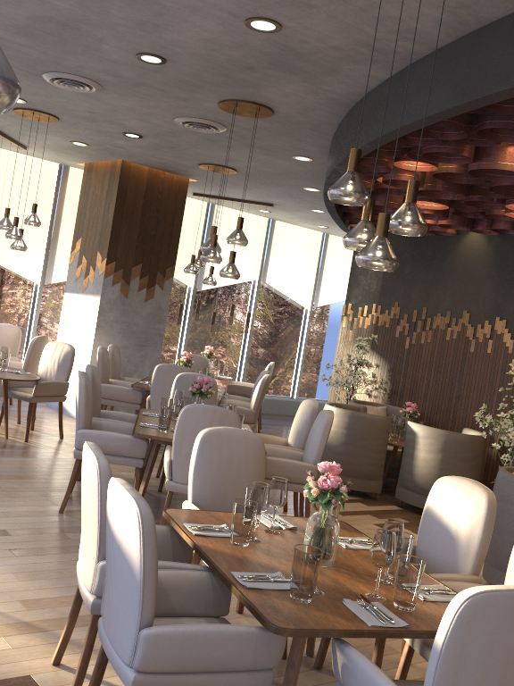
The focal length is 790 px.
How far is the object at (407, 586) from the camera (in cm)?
283.5
